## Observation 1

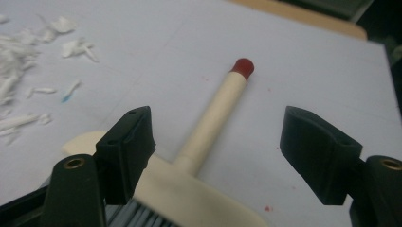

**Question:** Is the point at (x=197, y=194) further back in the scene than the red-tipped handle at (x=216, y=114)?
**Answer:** Nope.

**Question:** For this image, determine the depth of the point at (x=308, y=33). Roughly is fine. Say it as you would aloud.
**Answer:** Three hundred ten millimetres.

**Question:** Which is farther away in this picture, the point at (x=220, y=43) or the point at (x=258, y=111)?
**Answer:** The point at (x=220, y=43).

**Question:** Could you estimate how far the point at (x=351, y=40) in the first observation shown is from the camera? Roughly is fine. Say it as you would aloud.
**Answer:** Three hundred fifteen millimetres.

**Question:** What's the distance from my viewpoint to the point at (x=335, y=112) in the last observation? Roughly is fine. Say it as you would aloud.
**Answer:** Two hundred twenty-six millimetres.

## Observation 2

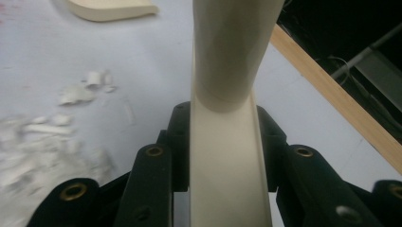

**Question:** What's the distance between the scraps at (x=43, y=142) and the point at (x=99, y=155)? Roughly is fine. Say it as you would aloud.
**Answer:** Forty-two millimetres.

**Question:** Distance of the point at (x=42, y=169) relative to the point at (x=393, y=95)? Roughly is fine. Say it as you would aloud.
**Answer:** One thousand seven hundred eighty-one millimetres.

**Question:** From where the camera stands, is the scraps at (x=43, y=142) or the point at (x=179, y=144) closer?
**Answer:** The point at (x=179, y=144).

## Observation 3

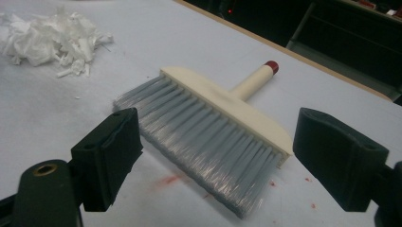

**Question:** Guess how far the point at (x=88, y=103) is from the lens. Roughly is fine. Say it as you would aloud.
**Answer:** One hundred ninety-five millimetres.

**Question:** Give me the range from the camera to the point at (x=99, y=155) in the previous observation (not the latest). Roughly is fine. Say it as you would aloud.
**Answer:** One hundred sixty-five millimetres.

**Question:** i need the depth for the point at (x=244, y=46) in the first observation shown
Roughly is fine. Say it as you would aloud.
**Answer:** Two hundred seventy-two millimetres.

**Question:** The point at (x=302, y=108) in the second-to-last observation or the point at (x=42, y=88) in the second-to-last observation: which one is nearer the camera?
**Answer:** The point at (x=42, y=88) in the second-to-last observation.

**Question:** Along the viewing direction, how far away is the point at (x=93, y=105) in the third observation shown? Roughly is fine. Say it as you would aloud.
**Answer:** One hundred ninety-five millimetres.

